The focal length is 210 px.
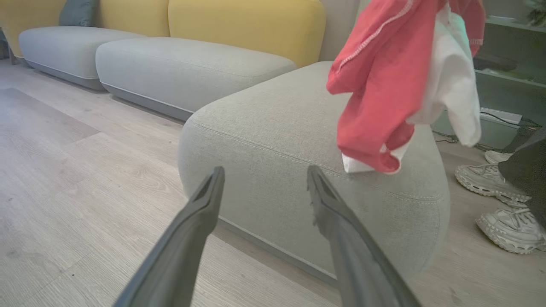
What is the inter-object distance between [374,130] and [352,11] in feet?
4.526

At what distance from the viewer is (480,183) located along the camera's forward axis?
2.950ft

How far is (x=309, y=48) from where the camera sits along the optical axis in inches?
50.75

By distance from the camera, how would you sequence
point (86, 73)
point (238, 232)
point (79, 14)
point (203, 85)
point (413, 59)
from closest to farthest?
1. point (413, 59)
2. point (238, 232)
3. point (203, 85)
4. point (86, 73)
5. point (79, 14)

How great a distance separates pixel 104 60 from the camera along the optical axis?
1.264m

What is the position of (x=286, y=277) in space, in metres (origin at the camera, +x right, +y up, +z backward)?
(0.041, -0.339, -0.534)

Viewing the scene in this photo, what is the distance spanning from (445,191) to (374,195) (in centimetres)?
12.1

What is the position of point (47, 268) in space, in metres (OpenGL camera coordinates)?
(-0.558, -0.305, -0.482)

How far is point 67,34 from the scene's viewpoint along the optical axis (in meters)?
1.424

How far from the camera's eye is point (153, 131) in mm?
1094

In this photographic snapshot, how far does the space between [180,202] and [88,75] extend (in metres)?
1.353

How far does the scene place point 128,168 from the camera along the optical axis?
0.833 m

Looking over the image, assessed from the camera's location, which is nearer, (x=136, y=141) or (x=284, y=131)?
(x=284, y=131)

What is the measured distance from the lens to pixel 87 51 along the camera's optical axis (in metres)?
1.324

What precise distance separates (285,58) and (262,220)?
1.032 m

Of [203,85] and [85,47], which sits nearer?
[203,85]

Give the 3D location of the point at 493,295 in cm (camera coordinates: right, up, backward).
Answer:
(62.1, -41.4, -52.6)

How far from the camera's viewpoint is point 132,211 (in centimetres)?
65.8

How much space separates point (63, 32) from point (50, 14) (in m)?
0.809

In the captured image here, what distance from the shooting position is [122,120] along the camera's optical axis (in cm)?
116.9

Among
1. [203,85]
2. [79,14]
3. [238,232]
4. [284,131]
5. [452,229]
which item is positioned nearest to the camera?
[284,131]

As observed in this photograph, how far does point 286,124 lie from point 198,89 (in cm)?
69.0
